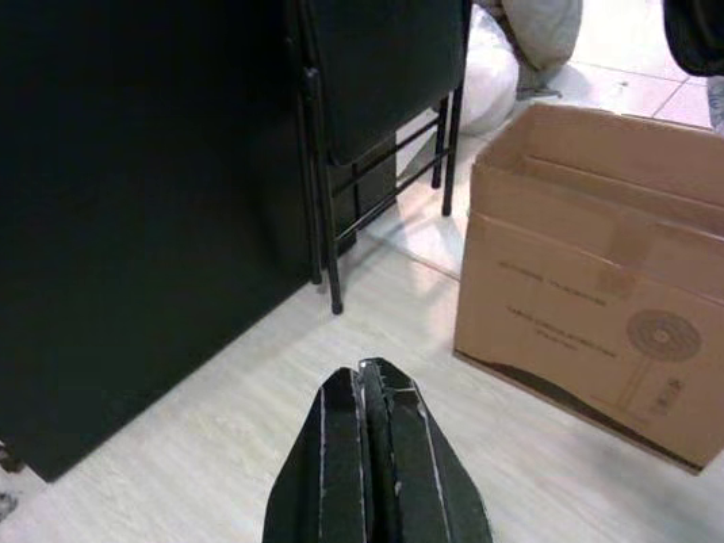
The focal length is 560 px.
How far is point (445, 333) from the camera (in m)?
1.08
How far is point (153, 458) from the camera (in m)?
0.98
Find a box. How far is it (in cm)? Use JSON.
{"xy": [601, 310], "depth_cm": 74.3}
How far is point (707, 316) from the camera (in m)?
0.65
